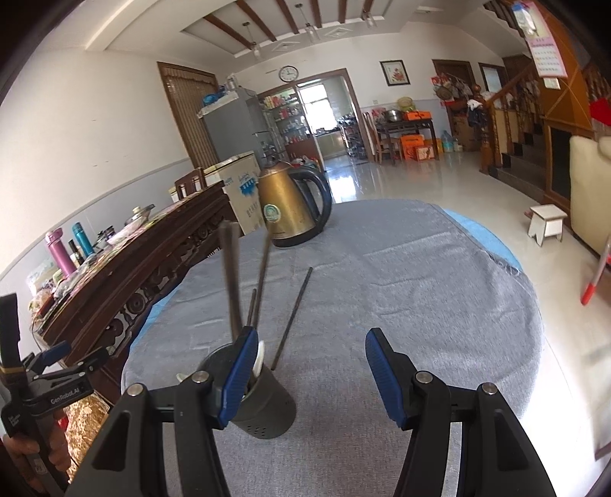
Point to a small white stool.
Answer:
(546, 221)

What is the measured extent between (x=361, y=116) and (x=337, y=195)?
2.252 meters

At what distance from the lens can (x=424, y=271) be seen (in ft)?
1.245

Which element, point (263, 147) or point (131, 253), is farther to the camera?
point (263, 147)

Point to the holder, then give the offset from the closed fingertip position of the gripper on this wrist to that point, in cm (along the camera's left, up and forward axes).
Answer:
(267, 405), offset (4.1, -9.3, 6.5)

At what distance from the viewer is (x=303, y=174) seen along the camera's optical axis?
0.543 meters

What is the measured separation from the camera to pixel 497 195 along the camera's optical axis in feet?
5.673

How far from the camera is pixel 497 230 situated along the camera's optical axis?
131.8 centimetres

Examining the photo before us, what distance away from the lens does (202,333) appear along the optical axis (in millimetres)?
424

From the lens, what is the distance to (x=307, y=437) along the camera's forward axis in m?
0.213

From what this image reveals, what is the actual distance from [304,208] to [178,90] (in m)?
2.989

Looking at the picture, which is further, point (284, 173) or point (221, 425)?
point (284, 173)

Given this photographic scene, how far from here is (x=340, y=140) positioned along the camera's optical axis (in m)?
4.388

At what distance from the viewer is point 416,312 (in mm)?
315

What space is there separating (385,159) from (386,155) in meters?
0.071

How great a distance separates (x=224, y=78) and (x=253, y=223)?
323.0 cm

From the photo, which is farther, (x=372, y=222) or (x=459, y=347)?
(x=372, y=222)

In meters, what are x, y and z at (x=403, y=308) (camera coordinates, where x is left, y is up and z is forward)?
(-0.140, -0.059, 0.331)

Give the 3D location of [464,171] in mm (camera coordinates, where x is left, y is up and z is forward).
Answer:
(-2139, 1359, 2523)
